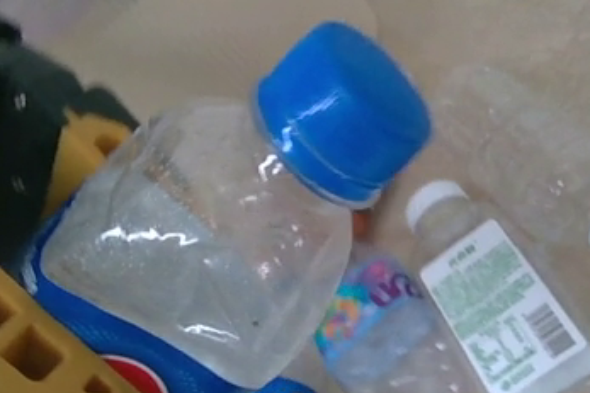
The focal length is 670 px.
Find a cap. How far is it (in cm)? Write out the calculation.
Location: (342, 114)
Endpoints: (284, 56), (399, 171)
Size in pixels = √((399 - 284)² + (171 - 56)²) = 163 px
Real size ≈ 2.9 cm
Depth = focal length · real size / size in pixels = 670 · 2.9 / 163 = 11.9 cm
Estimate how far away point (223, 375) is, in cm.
14.6
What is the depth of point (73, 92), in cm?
17.9
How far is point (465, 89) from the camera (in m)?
0.48
